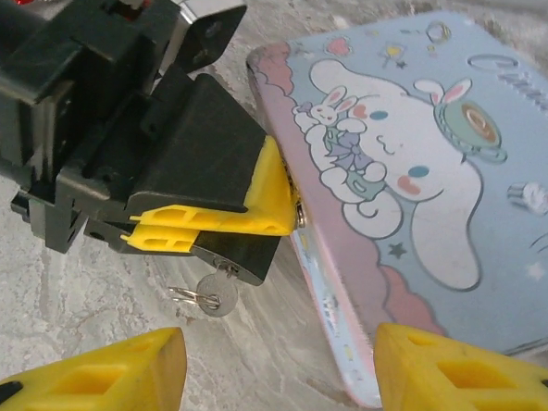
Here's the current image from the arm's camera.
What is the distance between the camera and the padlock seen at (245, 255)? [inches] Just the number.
5.6
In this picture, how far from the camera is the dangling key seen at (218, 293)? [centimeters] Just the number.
13.8
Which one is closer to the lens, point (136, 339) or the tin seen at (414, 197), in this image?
point (136, 339)
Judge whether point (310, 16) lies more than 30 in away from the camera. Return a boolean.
False
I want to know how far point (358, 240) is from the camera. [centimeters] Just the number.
12.5
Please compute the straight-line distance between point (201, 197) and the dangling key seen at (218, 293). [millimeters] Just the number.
43
